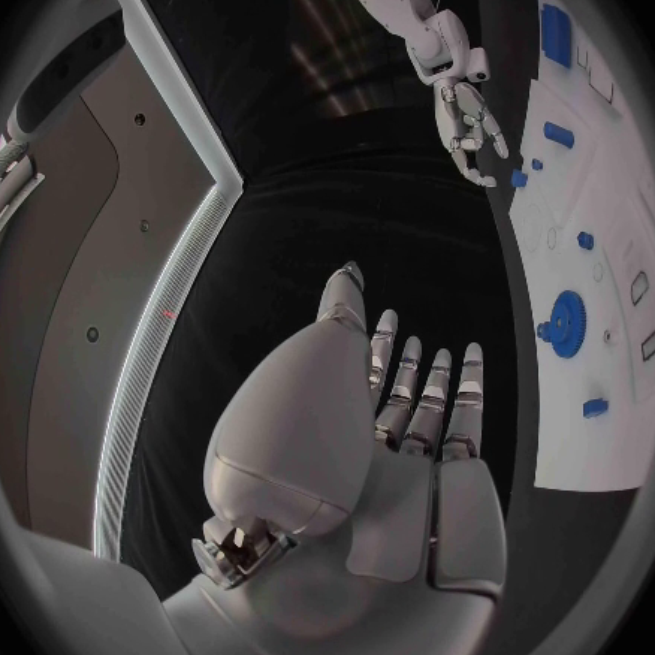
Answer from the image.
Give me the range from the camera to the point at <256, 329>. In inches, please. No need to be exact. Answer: roughly 30 inches
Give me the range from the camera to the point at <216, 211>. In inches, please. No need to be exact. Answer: roughly 47 inches
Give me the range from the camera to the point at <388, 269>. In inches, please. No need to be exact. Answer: roughly 25 inches
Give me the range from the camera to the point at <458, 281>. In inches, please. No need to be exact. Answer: roughly 21 inches
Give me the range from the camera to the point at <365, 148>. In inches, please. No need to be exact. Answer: roughly 34 inches
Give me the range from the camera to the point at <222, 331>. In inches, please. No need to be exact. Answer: roughly 33 inches
